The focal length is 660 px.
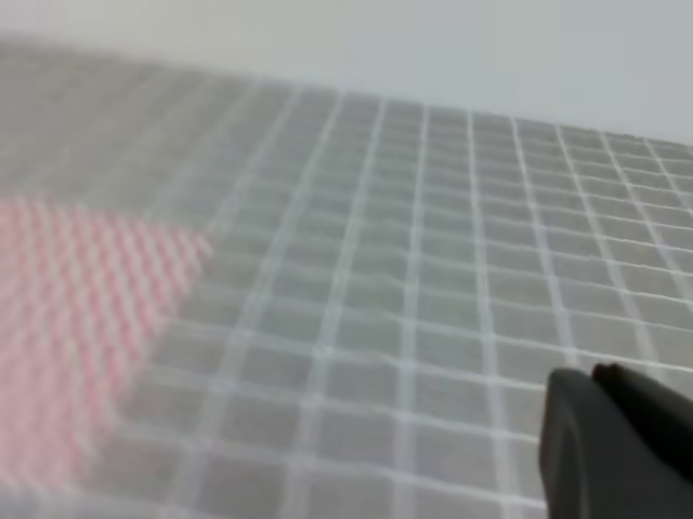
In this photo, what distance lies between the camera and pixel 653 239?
1.752ft

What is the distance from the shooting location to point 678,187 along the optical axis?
0.63 m

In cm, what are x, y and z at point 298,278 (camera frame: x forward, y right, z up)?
(43.0, -2.4, 0.0)

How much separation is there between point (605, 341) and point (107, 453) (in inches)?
11.56

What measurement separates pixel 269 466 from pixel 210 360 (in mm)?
78

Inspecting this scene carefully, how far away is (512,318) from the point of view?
419 mm

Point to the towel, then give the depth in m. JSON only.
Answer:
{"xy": [76, 314], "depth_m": 0.375}

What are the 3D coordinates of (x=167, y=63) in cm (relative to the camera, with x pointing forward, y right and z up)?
(76.9, -19.4, 25.0)

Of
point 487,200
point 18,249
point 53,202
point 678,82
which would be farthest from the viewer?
point 678,82

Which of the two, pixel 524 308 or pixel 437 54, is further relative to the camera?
pixel 437 54

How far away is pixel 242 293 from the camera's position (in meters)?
0.41

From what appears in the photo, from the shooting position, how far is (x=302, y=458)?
305 millimetres

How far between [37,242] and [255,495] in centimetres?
24.3

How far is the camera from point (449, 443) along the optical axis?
32.3 centimetres

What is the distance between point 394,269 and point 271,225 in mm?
99

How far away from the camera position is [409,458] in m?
0.31

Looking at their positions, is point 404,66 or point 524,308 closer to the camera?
point 524,308

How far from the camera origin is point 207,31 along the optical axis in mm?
747
